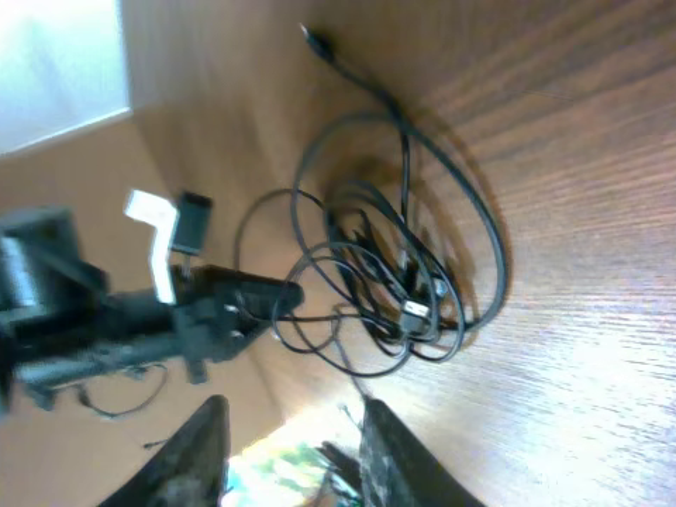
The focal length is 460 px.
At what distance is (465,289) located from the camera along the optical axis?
0.808 feet

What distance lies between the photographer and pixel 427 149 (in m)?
0.222

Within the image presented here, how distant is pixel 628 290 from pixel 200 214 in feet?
0.812

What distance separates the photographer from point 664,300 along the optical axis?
15.8 cm

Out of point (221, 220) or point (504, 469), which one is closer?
point (504, 469)

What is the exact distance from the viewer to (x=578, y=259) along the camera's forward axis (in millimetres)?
179

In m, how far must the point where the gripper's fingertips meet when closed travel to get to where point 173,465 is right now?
0.036

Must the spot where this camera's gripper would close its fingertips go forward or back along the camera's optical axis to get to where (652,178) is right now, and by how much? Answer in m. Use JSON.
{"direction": "forward", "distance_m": 0.049}

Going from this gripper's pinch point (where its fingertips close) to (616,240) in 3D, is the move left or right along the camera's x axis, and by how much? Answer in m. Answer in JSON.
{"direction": "right", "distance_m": 0.102}

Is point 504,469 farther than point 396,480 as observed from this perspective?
Yes

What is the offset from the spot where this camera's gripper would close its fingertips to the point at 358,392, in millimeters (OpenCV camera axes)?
(29, 109, 382)

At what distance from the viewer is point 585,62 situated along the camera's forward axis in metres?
0.144

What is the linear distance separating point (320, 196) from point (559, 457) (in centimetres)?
21.9

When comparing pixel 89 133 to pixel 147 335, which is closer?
pixel 147 335

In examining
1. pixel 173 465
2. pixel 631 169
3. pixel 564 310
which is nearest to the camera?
pixel 173 465

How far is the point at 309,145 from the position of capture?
12.74 inches

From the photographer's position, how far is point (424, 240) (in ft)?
0.845

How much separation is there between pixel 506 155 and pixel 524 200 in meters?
0.019

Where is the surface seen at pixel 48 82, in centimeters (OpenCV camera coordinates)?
(-50.9, -30.2, 75.7)

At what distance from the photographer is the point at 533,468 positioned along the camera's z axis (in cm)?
26.8

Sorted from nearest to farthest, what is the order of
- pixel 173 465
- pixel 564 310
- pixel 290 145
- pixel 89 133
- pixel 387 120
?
pixel 173 465 → pixel 564 310 → pixel 387 120 → pixel 290 145 → pixel 89 133

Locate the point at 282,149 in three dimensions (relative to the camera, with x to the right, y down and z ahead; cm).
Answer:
(-4.6, -8.4, 36.8)

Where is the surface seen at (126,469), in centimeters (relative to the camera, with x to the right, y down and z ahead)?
(-45.0, 45.9, 93.1)

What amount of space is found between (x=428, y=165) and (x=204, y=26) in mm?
278

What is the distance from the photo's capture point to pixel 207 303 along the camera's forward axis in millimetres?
304

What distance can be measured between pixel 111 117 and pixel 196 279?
84.2cm

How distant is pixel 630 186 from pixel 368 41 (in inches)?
5.22
